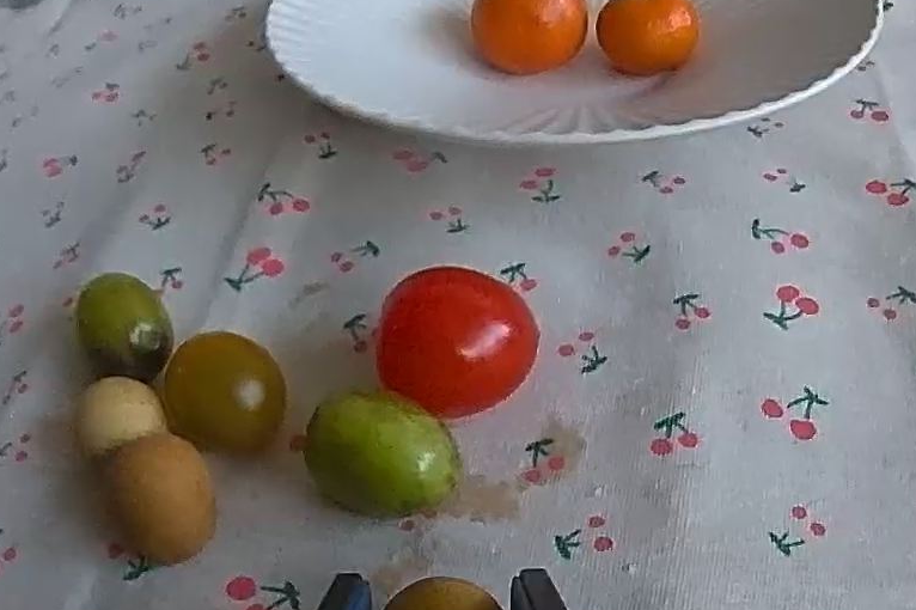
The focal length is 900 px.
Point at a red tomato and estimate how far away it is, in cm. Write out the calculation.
Pixel: (455, 331)
Endpoints: (384, 303), (524, 378)
Span in pixels = sqrt((524 - 384)^2 + (378 - 303)^2) = 159 px
True span: about 3.7 cm
Distance = focal length * true span / span in pixels = 900 * 3.7 / 159 = 20.9 cm
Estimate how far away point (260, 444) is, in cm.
21.2
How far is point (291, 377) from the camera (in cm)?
23.4
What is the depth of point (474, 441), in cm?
21.1
